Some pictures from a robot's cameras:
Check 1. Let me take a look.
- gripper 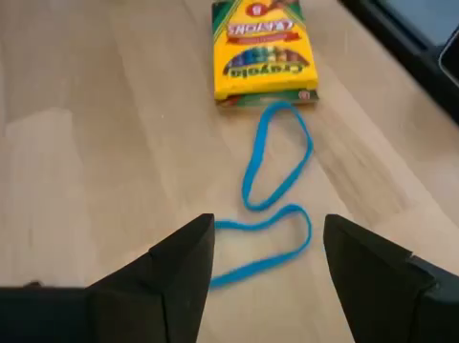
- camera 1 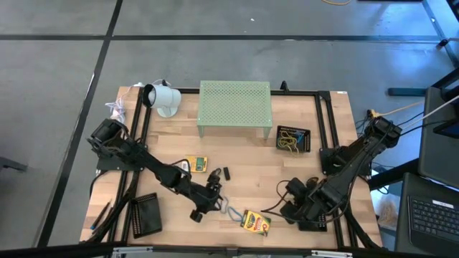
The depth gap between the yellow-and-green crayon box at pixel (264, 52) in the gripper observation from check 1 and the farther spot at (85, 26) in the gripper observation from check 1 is fifty-four millimetres.
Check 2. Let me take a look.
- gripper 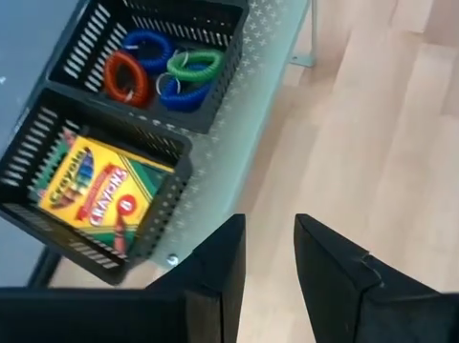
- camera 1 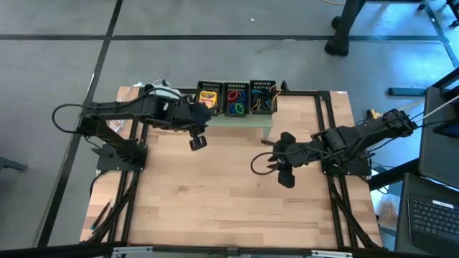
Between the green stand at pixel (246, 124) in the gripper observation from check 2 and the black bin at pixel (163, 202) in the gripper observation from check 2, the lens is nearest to the black bin.
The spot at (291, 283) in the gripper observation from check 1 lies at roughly one hundred fifty-eight millimetres from the camera.
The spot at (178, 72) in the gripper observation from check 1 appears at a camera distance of two hundred thirty-eight millimetres.
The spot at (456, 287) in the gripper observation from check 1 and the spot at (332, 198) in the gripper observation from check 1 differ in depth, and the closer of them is the spot at (456, 287) in the gripper observation from check 1.
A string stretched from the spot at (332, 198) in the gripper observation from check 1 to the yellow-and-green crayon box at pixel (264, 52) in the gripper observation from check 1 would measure one hundred seventeen millimetres.
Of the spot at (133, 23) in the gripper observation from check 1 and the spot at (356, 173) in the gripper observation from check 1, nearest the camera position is the spot at (356, 173) in the gripper observation from check 1.
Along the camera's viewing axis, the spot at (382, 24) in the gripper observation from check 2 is four hundred thirty-five millimetres out.
